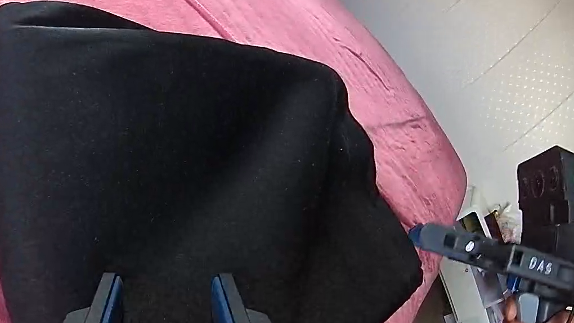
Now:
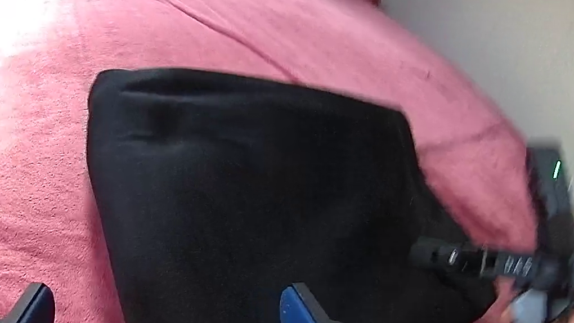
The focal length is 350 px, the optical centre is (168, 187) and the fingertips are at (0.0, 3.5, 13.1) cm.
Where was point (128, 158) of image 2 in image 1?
[21, 110]
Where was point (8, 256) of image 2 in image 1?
out of view
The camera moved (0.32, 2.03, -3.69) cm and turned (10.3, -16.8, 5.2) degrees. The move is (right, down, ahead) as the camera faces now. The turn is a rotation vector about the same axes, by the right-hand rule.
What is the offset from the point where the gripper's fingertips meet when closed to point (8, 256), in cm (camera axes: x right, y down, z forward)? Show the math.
Match in image 1: out of view, so can't triangulate
Depth by eye ≈ 20.1 cm
Right of the camera ≈ -10.1 cm
Down from the camera ≈ 4.4 cm
From the fingertips = (right, down, depth) − fingertips = (-10.1, 4.4, 20.1) − (0.0, 3.5, 13.1) = (-10.1, 0.9, 7.0) cm
Between the fingers? no
